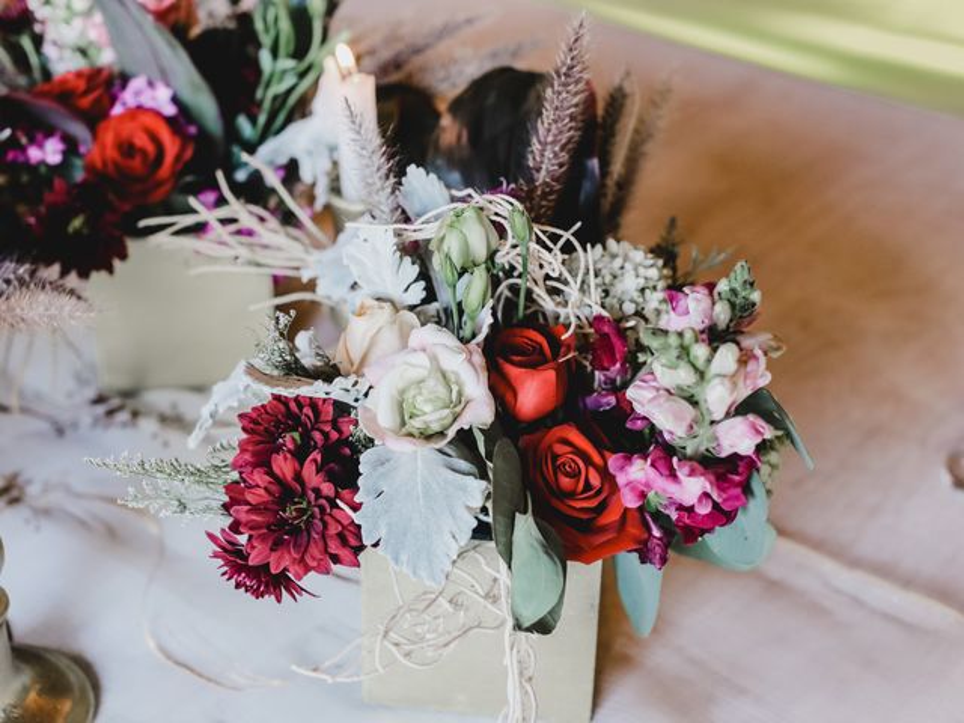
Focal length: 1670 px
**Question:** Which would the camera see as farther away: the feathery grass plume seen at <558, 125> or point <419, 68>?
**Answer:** point <419, 68>

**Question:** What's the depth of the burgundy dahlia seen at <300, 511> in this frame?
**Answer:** ~71.3 cm

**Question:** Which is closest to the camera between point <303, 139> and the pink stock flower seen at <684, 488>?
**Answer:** the pink stock flower seen at <684, 488>

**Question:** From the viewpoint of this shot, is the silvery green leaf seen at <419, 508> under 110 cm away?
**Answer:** yes

